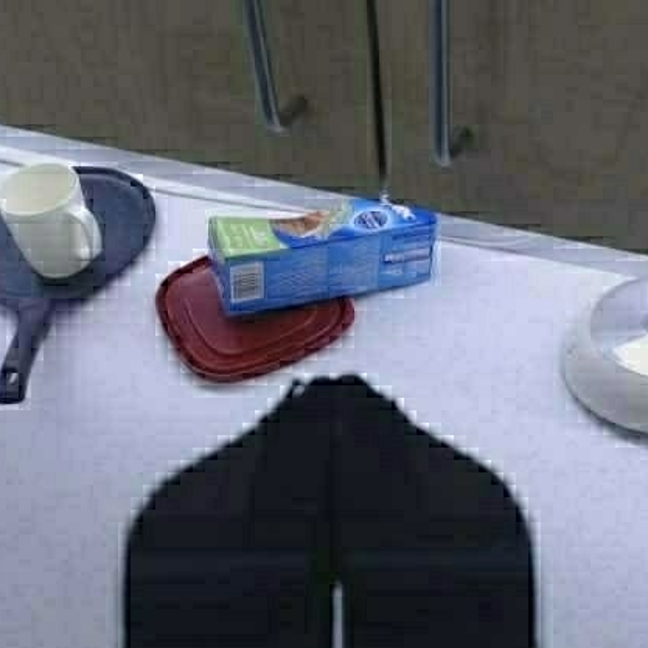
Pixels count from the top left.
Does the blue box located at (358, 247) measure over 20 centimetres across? nope
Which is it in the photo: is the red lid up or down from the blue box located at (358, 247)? down
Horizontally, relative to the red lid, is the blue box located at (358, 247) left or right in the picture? right
